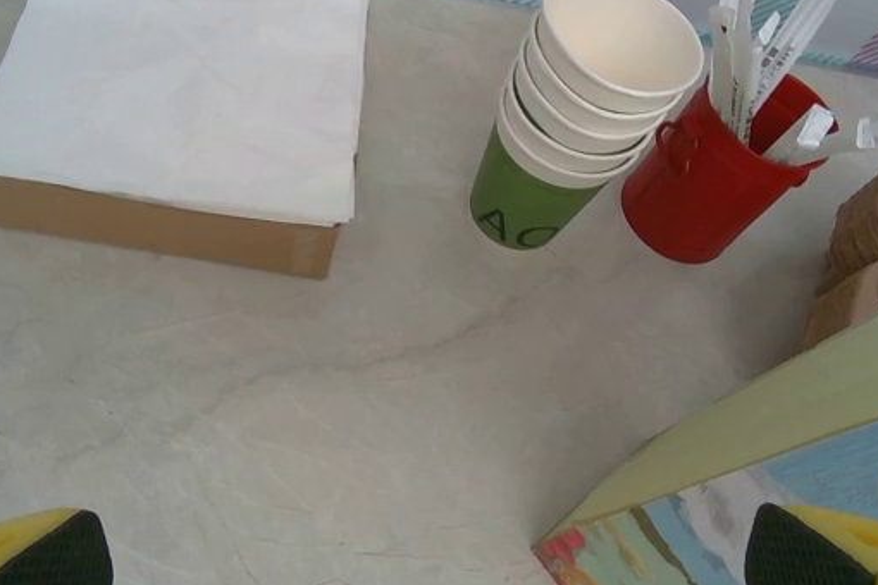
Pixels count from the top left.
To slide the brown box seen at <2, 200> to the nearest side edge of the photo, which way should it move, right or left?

left

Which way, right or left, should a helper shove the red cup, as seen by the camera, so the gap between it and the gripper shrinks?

left

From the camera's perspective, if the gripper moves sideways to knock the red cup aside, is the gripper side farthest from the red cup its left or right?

left

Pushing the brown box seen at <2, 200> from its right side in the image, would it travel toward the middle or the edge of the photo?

the edge

